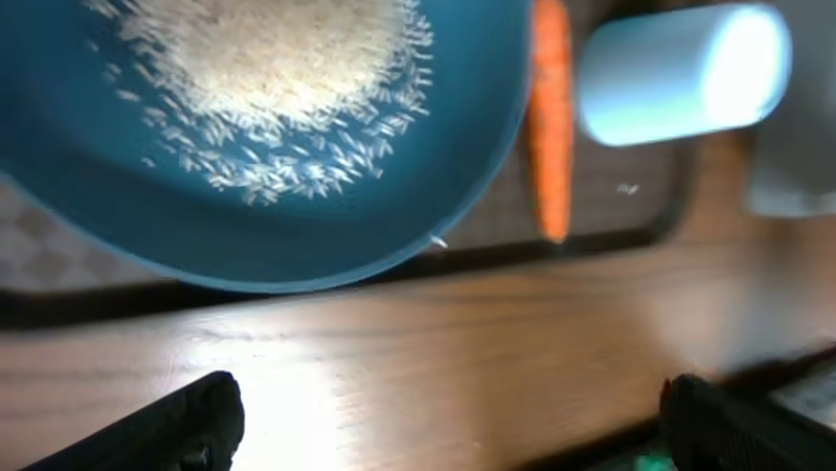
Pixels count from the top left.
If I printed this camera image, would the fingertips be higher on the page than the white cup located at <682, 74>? no
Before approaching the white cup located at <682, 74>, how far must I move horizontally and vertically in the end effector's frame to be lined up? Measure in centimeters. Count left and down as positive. -11.2, -4.7
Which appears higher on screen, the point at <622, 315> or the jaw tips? the point at <622, 315>
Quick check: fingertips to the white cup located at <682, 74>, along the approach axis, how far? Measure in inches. 6.3
